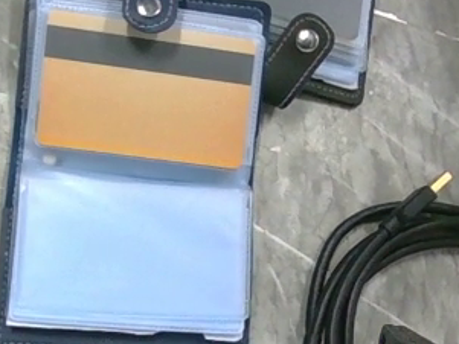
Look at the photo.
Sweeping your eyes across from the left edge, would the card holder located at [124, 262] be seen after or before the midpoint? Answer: Before.
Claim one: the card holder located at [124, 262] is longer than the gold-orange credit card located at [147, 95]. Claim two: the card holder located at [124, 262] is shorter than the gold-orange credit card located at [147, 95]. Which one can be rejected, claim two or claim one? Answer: Claim two.
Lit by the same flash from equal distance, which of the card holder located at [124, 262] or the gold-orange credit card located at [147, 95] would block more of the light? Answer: The card holder.
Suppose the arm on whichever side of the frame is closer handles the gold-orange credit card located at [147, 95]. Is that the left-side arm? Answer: Yes.
